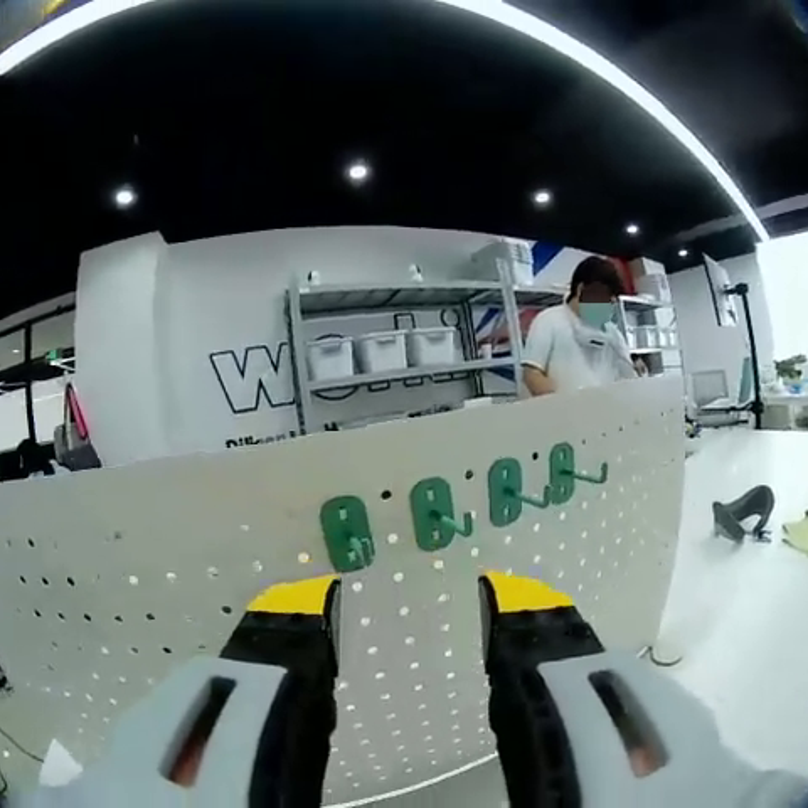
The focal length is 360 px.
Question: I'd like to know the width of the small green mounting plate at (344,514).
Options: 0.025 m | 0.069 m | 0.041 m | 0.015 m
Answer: 0.025 m

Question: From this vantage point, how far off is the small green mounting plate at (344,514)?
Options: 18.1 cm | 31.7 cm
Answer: 18.1 cm

